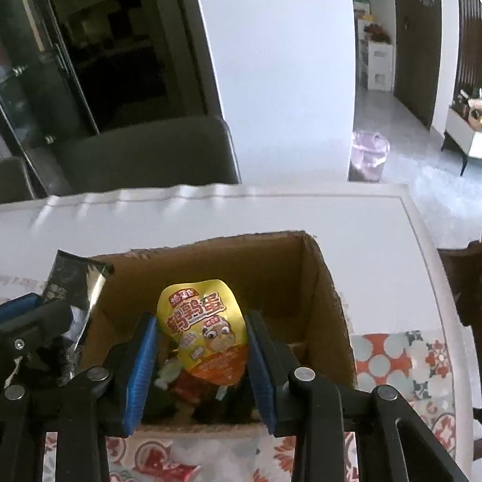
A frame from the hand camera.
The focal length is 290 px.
(1) Is the yellow snack pouch near 201,316 narrow enough to fit between the fingers when they open to 1 cm?
Solution: No
(2) Which is true of the cardboard box near 277,274 compared with the yellow snack pouch near 201,316: it is farther from the camera, or it is closer to the camera?
Solution: Farther
(3) Given that the yellow snack pouch near 201,316 won't move, must the cardboard box near 277,274 go left or right to reach it?
Solution: Left
